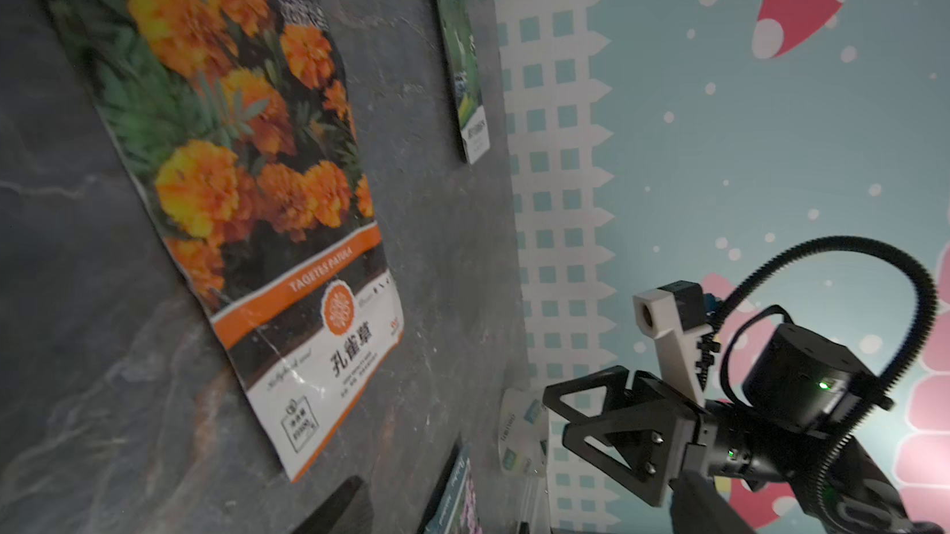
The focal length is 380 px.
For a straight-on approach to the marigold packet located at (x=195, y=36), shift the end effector 10 cm to the left and 10 cm up.
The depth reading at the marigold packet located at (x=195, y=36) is 12 cm.
